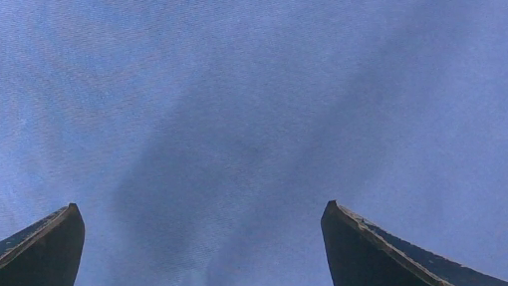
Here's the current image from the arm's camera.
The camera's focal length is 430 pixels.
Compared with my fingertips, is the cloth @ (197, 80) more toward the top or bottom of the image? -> top
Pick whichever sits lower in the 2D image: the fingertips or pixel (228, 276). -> pixel (228, 276)
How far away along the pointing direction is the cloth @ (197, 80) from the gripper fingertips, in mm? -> 61 millimeters
